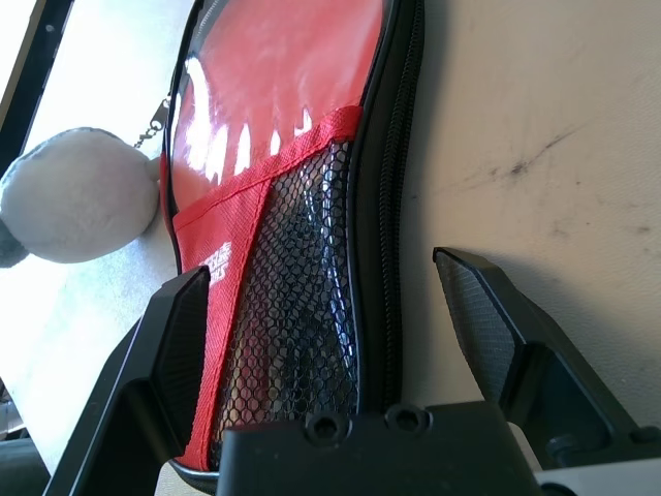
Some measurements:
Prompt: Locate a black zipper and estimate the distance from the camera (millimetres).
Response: (387, 207), 143 millimeters

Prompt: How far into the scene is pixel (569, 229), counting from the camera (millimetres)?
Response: 115 millimeters

